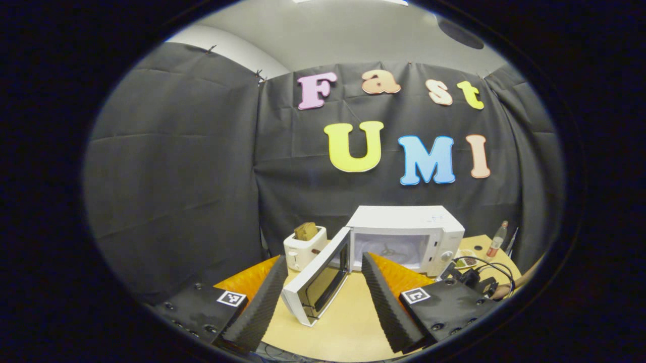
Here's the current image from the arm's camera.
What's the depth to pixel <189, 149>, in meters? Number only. 0.591
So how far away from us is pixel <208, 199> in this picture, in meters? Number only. 0.694
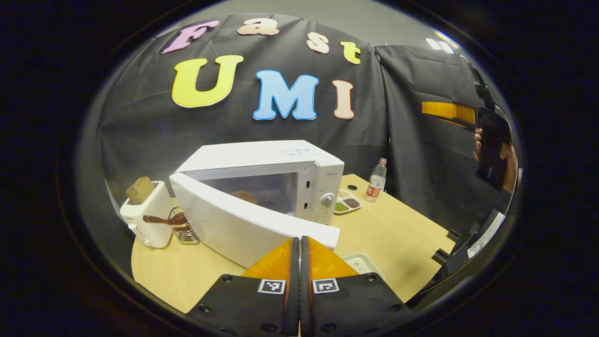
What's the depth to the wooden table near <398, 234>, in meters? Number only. 0.437
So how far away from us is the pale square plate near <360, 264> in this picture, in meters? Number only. 0.329
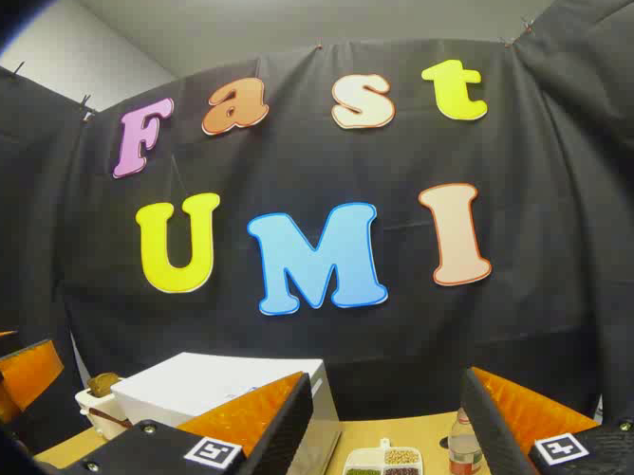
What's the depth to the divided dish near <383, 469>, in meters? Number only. 0.416
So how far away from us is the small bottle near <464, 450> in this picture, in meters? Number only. 0.310
